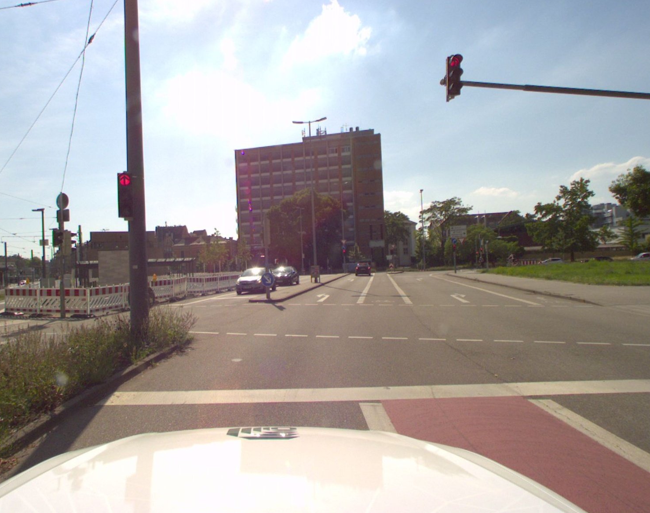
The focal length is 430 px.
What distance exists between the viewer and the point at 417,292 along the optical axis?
22.6 meters

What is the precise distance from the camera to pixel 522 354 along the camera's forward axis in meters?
7.54

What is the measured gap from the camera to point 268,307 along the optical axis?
15.5 meters

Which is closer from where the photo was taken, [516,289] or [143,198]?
[143,198]

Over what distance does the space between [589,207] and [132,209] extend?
9155 centimetres

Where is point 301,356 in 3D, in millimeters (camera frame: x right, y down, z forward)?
(-445, 1643, 7100)

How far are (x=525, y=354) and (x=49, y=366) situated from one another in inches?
276

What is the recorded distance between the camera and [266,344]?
8.10 m

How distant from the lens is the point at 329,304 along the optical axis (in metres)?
16.3

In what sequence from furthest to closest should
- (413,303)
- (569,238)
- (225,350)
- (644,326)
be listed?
(569,238), (413,303), (644,326), (225,350)

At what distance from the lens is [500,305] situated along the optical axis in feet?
51.6

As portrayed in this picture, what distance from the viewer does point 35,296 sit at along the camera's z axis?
14671mm

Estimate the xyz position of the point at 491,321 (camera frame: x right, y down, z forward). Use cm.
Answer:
(407, 163, 1164)

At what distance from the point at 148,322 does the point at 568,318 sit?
35.2ft

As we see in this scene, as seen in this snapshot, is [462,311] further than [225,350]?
Yes

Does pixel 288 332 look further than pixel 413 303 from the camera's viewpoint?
No

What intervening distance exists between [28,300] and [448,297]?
18382mm

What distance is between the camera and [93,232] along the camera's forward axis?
184 ft

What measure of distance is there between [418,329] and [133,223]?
22.0 ft

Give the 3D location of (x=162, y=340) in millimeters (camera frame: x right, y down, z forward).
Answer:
(-2885, 1457, 7089)

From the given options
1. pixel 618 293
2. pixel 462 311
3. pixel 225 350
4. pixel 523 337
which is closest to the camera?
pixel 225 350

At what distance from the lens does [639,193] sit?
153 feet

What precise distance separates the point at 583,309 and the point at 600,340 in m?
6.12
